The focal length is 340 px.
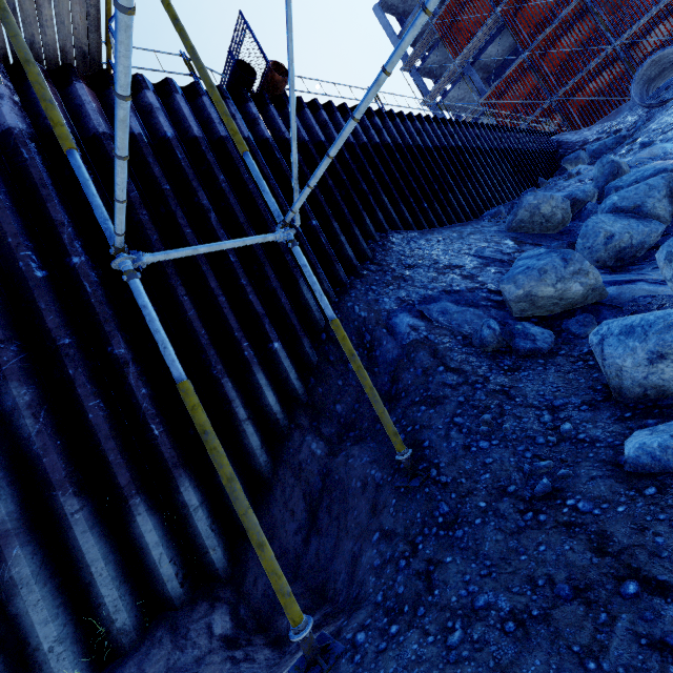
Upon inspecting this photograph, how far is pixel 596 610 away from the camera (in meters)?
1.55

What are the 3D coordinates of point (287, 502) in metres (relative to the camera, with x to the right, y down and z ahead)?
(-0.62, 2.12, 4.30)

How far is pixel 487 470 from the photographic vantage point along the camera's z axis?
284 centimetres

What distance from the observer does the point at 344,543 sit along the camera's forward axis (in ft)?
11.3

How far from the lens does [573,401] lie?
3059 mm

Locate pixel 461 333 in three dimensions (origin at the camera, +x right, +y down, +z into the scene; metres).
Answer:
(1.75, -0.04, 4.74)

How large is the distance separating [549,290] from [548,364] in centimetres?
94

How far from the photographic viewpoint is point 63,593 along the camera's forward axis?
3346 mm

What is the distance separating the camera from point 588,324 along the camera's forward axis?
156 inches

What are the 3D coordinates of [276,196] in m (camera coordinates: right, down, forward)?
(-1.16, -2.70, 6.47)

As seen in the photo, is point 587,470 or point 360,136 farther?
point 360,136

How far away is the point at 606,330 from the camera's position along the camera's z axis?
2.77 meters

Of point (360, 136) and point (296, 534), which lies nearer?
point (296, 534)

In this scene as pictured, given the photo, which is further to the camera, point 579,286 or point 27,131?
point 27,131

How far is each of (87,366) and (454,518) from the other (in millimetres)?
4290

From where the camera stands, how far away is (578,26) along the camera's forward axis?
22.4 metres

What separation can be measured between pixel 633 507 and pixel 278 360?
14.3 feet

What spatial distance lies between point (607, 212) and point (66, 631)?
9.63m

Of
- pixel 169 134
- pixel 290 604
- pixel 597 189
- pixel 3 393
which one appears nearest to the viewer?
pixel 290 604

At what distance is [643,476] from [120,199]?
3.55 metres

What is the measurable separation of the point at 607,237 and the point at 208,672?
758cm

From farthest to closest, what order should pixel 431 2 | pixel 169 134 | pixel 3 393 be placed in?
pixel 169 134, pixel 3 393, pixel 431 2

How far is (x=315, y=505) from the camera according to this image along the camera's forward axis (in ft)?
13.6
